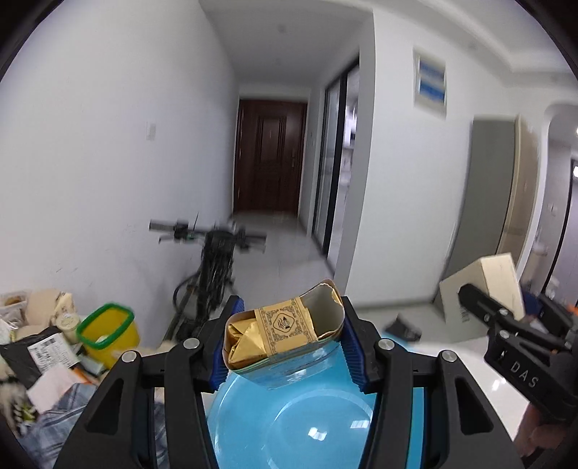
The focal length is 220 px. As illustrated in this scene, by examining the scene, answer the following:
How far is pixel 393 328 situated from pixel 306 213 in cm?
243.1

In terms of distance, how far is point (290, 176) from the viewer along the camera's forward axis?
389.5cm

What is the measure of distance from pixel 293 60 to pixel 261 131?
1.566 metres

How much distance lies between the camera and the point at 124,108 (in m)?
0.591

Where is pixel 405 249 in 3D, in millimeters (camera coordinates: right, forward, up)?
(893, 1533, -40)

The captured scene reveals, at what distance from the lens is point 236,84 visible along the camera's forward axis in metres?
2.713

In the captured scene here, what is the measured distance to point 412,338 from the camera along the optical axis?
1347mm

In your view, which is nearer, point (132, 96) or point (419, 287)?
point (132, 96)

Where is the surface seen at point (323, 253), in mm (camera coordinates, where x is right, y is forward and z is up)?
(438, 2746, -119)

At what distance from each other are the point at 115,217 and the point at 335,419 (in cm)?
97.5

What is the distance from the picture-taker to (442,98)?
107.6 cm

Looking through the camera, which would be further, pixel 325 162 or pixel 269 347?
pixel 325 162

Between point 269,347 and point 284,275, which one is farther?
point 284,275

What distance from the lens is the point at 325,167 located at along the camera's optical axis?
9.034 feet

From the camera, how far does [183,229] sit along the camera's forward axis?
29.51 inches

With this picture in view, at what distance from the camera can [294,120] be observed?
349.5 cm

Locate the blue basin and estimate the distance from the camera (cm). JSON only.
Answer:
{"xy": [289, 426], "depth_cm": 25.5}

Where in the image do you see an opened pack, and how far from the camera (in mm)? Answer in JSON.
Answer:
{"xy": [282, 334], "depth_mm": 81}

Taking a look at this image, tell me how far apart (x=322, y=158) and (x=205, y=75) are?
75.11 inches
